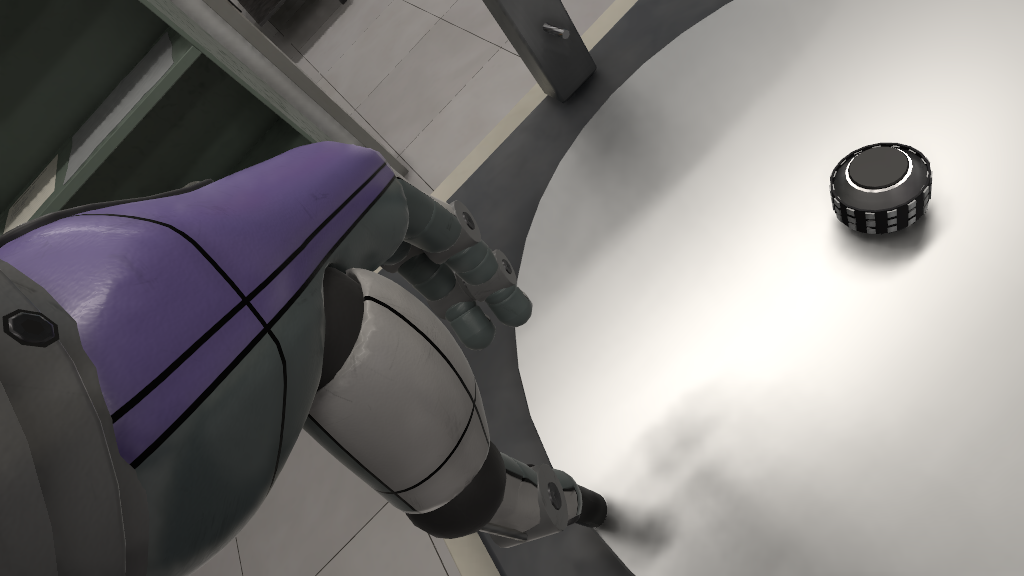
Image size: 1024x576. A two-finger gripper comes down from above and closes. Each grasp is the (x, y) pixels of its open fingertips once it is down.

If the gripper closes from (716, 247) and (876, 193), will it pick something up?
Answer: No

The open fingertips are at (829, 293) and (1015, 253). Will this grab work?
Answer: No

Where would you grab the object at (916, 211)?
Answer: [[805, 206], [962, 188]]

